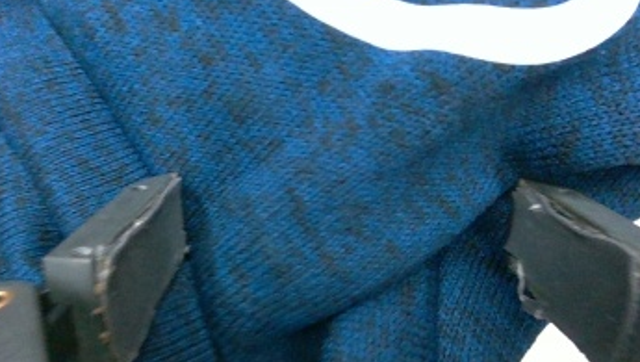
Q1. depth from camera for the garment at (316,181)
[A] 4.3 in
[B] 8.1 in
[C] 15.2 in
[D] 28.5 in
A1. [A]

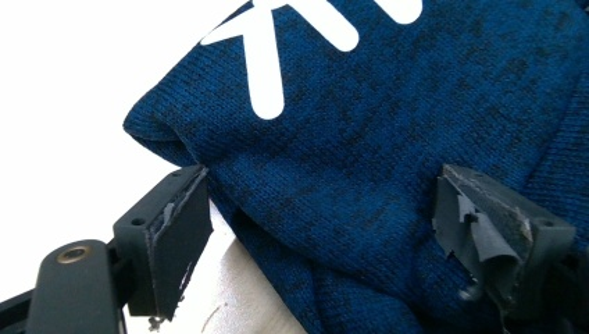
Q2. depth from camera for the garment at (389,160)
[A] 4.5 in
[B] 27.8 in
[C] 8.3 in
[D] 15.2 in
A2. [A]

